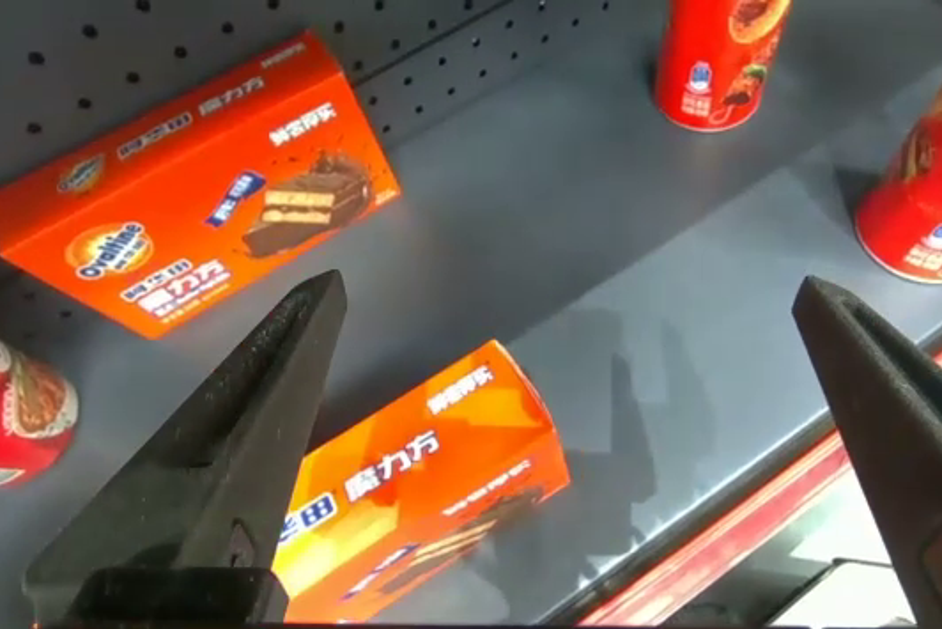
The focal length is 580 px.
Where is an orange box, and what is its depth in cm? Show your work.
Location: (160, 218)
Edge pixels: (45, 279), (364, 117)
Size in the image = sqrt((364 - 45)^2 + (279 - 117)^2) = 358 px
Real size: about 17.1 cm
Distance from the camera = focal length * real size / size in the image = 580 * 17.1 / 358 = 27.7 cm
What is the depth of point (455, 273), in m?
0.336
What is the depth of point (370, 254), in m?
0.349
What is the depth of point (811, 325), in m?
0.116
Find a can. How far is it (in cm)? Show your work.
Location: (723, 32)
Edge pixels: (663, 46), (768, 71)
Size in the image = sqrt((768 - 663)^2 + (71 - 46)^2) = 108 px
Real size: about 6.0 cm
Distance from the camera = focal length * real size / size in the image = 580 * 6.0 / 108 = 32.2 cm
